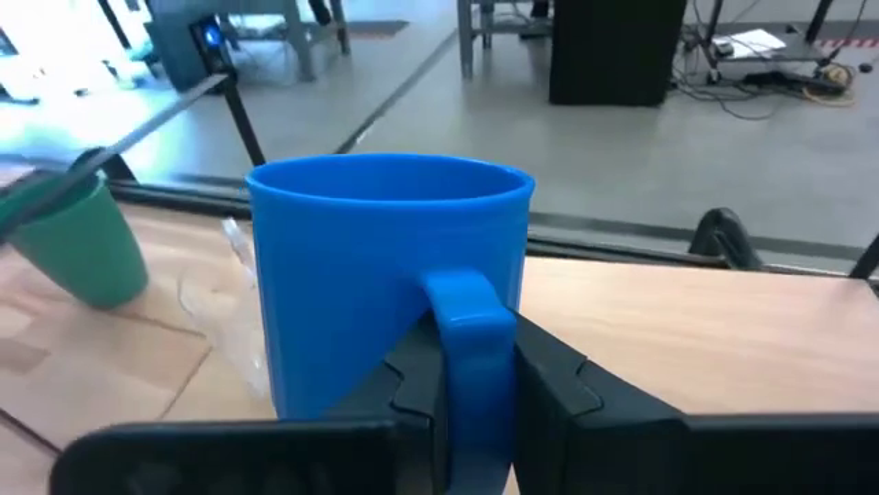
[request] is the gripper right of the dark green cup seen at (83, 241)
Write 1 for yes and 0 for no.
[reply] 1
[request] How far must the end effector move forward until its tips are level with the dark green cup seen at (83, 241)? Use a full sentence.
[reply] Counting only the direction the gripper points, the dark green cup seen at (83, 241) is ahead of the jaw tips by 22.8 centimeters.
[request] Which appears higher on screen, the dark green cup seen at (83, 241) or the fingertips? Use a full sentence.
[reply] In the photo, the dark green cup seen at (83, 241) appears higher than the fingertips.
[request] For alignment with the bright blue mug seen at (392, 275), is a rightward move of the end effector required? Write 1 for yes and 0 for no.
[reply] 0
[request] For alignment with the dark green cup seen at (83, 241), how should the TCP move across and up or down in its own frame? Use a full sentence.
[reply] It's 28.7 centimeters to the left and 6.2 centimeters down in the gripper's frame.
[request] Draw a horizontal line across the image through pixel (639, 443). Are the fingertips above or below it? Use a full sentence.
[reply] The fingertips appear above pixel (639, 443) in the image.
